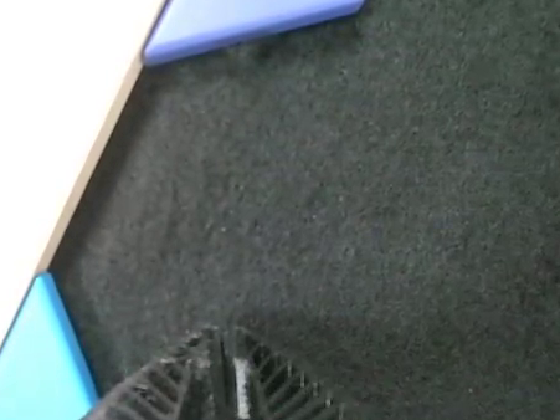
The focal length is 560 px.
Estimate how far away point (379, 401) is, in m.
0.137
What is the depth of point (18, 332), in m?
0.121
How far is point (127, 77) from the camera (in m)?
0.119
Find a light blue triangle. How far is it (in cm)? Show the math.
Position in the image: (36, 367)
Edge pixels: (4, 344), (94, 386)
Apparent span = √((94 - 4)² + (386 - 344)²) = 99 px
Real span ≈ 2.1 cm
Distance from the camera = focal length × real span / apparent span = 560 × 2.1 / 99 = 11.9 cm
